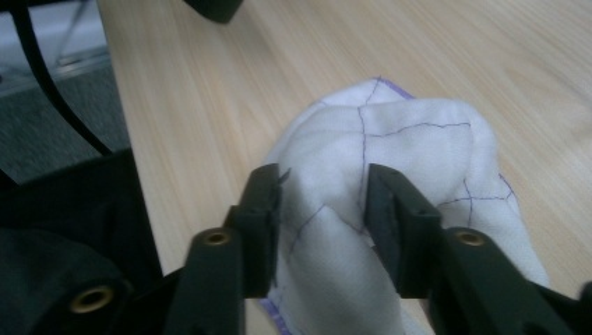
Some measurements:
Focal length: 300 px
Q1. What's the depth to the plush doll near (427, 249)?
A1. No plush doll in view, so I can't say.

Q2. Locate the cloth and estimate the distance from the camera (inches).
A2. (411, 147), 3.7 in

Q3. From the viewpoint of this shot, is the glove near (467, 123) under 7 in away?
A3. I can't see the glove here.

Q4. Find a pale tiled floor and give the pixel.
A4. I don't see the pale tiled floor anywhere in the frame.

